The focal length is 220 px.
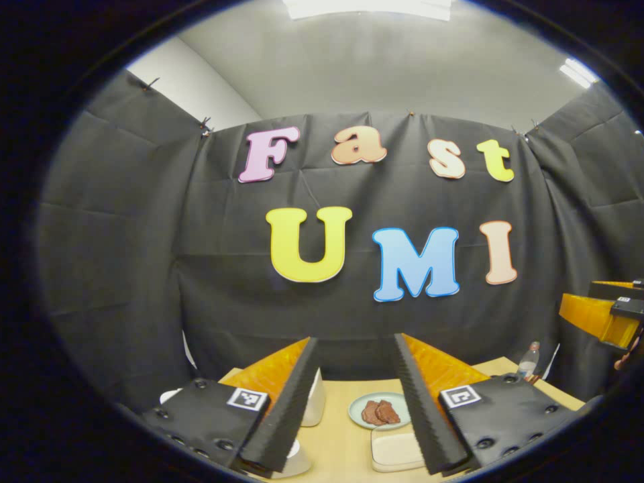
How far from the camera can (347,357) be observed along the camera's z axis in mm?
778

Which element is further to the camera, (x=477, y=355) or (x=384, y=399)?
(x=477, y=355)

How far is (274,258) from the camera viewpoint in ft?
2.91

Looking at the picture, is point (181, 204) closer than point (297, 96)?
Yes

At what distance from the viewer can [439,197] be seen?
78.0 cm

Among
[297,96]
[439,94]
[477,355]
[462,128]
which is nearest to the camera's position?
[477,355]

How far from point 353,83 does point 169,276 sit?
2.62 metres

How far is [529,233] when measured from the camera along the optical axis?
607 mm

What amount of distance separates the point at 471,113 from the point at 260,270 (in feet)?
9.41

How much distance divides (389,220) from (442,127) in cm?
67.9

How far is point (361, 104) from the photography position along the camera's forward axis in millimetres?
2100

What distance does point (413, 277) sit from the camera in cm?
75.8

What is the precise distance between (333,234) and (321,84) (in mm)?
2261

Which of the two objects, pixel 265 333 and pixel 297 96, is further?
pixel 297 96

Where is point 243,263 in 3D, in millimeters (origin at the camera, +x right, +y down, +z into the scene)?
(-349, 107, 903)

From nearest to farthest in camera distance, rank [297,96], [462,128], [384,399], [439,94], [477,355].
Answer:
[384,399], [477,355], [462,128], [439,94], [297,96]

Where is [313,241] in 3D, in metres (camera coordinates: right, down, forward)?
(-0.035, 0.002, 0.893)

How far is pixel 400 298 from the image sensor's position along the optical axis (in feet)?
2.51

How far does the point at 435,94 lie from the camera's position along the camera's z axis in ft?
5.29

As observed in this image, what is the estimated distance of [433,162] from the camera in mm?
812

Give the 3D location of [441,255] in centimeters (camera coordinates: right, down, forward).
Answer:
(46.2, 6.4, 73.6)

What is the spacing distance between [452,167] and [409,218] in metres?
0.36

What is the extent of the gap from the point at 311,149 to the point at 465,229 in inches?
32.69
